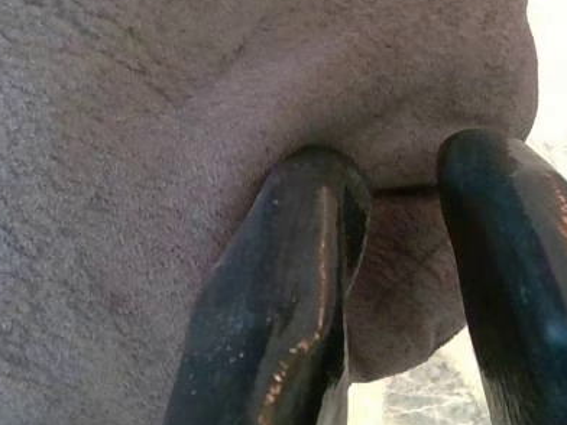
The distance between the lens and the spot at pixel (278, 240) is 0.068 metres.
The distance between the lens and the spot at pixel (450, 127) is 0.101 metres.
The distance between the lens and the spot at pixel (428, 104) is 0.098 metres.
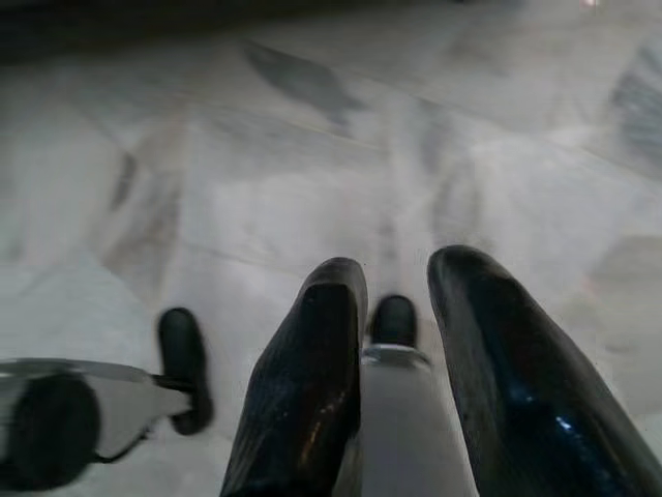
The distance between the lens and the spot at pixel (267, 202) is 0.669 metres.
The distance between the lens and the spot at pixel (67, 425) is 0.344 metres.
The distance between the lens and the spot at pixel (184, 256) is 0.670 metres.
